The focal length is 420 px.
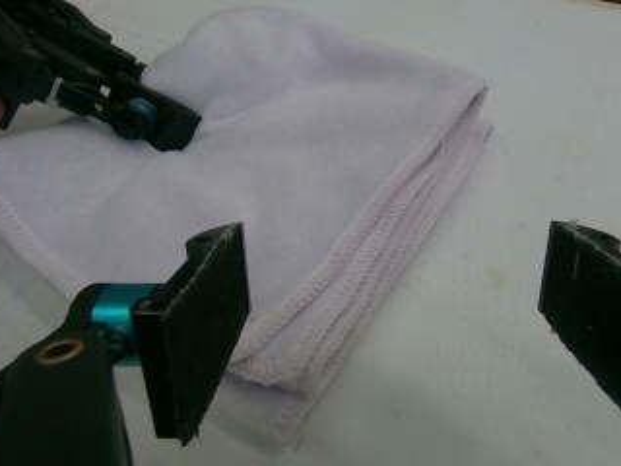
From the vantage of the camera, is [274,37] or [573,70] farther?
[573,70]

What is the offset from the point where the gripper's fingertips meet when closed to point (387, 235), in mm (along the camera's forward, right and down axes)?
(53, 11, -5)

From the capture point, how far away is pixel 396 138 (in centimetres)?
18.8

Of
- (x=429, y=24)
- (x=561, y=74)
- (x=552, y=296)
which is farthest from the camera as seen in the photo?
(x=429, y=24)

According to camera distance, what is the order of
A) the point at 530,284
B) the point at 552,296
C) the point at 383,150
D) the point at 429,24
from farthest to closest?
the point at 429,24
the point at 383,150
the point at 530,284
the point at 552,296

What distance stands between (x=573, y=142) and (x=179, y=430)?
0.773 ft

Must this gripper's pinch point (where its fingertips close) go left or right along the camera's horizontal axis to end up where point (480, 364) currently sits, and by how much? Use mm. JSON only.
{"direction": "right", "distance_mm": 40}

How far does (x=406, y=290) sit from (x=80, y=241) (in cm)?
13.9

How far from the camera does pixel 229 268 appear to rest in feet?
0.306

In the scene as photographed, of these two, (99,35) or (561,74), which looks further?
(561,74)

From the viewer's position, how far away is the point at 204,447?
137 millimetres

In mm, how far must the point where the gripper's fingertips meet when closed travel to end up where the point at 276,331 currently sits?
50

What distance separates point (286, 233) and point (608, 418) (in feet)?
0.426

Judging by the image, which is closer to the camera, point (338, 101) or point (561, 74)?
point (338, 101)

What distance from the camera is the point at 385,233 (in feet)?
0.532

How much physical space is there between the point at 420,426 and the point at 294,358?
46mm

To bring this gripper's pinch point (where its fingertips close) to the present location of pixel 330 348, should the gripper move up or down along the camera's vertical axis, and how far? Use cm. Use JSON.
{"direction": "down", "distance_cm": 3.2}

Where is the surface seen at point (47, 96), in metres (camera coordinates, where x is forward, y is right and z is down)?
(0.189, -0.111, -0.058)

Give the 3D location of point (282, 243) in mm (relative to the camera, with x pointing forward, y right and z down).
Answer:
(172, -11, 4)

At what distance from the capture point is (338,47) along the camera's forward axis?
0.739 ft

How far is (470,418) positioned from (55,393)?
0.120m

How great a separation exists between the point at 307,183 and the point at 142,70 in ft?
0.377

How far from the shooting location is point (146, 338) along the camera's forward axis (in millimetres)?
68

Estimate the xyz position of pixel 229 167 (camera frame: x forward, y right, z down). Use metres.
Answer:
(0.206, -0.038, -0.031)

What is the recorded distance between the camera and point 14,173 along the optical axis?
203 mm

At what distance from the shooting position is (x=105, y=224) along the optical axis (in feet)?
0.632

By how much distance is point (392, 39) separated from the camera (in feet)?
1.025
